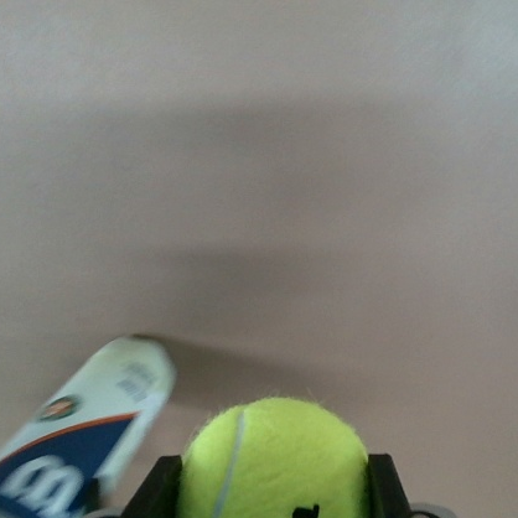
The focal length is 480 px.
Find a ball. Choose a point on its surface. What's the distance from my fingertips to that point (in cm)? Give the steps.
Where the fingertips would meet: at (274, 473), depth ≈ 16.4 cm
Ball: at (274, 493), depth ≈ 12.3 cm
Ahead = object depth − fingertip depth = 12.3 − 16.4 = -4.1 cm
Right of the fingertips ≈ 0.3 cm
Down from the fingertips ≈ -1.0 cm
Total distance = √(ahead² + right² + down²) = √((-4.1)² + 0.3² + (-1.0)²) = 4.2 cm
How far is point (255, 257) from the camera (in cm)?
38.4
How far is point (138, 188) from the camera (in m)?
0.376
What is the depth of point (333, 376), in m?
0.419
